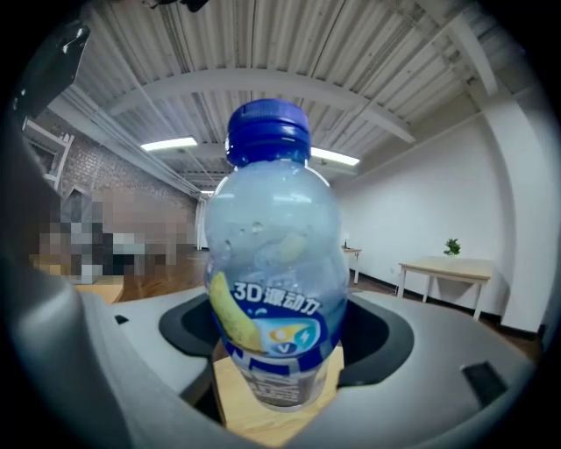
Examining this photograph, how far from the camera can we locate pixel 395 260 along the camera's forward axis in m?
2.059

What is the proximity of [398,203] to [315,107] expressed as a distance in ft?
7.435

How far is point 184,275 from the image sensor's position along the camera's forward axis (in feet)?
7.608

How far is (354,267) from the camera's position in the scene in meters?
3.259

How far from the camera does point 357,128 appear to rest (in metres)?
1.910

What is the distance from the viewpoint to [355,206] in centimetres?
332.7

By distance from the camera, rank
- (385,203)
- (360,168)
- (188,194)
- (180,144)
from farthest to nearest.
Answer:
1. (188,194)
2. (360,168)
3. (385,203)
4. (180,144)

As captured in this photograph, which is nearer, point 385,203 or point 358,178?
point 385,203

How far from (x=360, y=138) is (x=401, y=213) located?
1.660 m

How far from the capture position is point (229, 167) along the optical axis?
371.7cm

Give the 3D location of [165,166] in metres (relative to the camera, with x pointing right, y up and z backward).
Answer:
(-2.969, 1.451, -2.589)

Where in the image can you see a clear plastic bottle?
(273, 263)

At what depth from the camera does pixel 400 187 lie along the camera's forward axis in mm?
1995

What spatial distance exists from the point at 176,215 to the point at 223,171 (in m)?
2.395

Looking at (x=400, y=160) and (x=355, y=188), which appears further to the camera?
(x=355, y=188)

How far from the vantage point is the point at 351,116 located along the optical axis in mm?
1666

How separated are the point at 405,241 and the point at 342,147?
2.298 meters

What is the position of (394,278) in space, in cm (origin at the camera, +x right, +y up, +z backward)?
(219.9, -107.7, -201.7)
